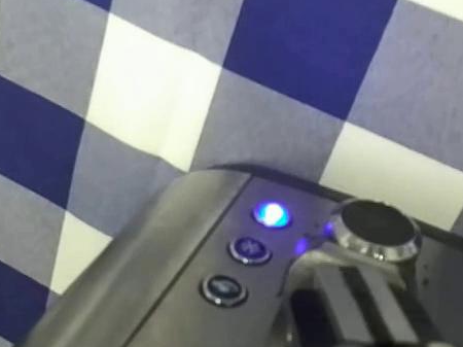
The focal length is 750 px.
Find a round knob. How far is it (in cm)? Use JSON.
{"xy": [368, 227], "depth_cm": 19.6}
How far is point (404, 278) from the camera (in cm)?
18.5
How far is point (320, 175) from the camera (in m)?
0.25
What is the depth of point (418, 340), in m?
0.14
